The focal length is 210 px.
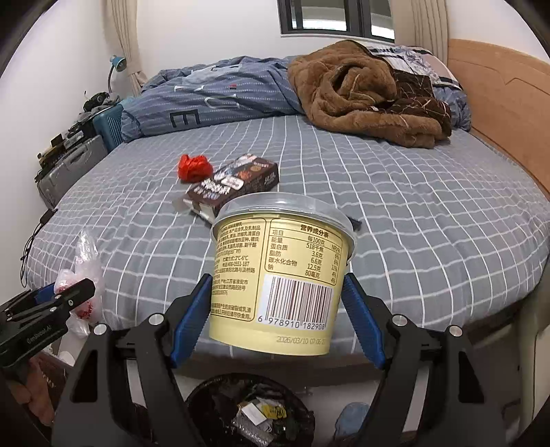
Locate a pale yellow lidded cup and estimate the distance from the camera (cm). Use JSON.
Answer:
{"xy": [279, 271], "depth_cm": 8.8}

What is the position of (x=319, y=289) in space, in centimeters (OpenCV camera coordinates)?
(1.7, 2.9, 9.0)

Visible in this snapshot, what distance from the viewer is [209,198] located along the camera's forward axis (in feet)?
1.052

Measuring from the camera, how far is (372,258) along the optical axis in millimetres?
260

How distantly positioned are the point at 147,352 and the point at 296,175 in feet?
1.361

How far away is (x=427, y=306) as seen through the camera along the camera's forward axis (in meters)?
0.207

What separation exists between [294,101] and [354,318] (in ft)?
2.988

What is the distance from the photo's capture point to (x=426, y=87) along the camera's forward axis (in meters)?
0.671

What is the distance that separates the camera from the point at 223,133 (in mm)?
756

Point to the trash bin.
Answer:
(251, 412)

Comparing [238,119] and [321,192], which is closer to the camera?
[321,192]

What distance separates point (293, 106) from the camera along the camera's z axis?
82.1 centimetres

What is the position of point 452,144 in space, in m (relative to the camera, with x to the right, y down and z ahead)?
(0.689, -0.318, 0.591)

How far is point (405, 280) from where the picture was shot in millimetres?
231

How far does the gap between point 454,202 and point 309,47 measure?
117.7cm

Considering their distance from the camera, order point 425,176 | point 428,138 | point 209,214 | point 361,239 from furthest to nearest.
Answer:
point 428,138
point 425,176
point 209,214
point 361,239

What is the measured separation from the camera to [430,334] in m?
0.062

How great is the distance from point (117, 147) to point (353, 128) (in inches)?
46.46

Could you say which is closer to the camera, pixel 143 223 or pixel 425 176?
pixel 143 223
